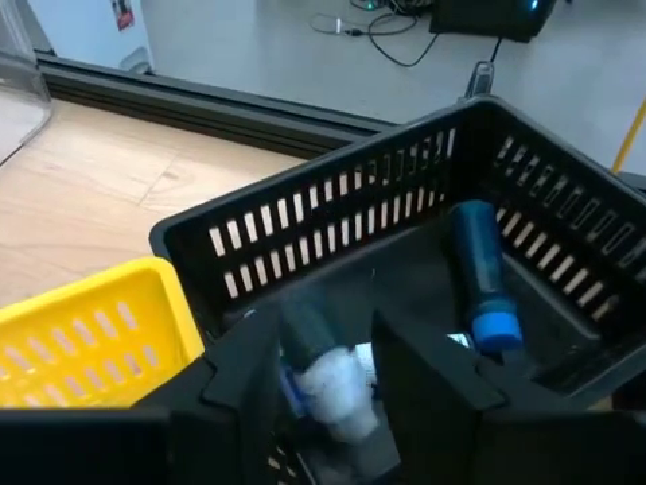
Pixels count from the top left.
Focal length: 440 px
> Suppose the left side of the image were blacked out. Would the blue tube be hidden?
no
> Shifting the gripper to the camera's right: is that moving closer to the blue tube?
yes
